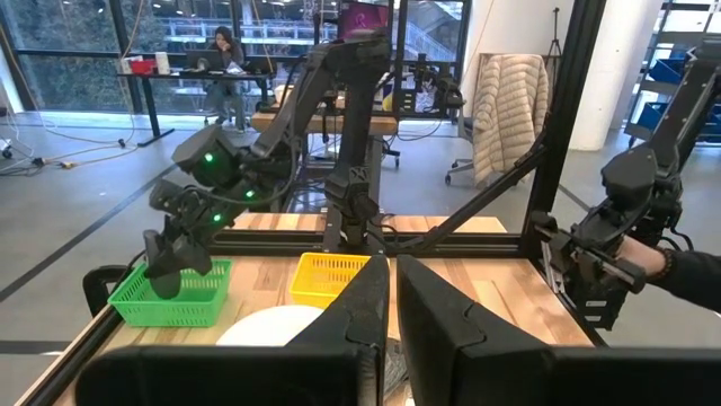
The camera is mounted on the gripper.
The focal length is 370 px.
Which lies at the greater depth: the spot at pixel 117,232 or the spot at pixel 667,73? The spot at pixel 667,73
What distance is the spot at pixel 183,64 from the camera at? 373 cm
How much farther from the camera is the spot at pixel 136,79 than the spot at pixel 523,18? 62 cm
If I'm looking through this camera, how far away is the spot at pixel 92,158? 364 cm
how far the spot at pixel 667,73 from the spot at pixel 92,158 593 cm
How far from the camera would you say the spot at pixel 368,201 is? 71 cm
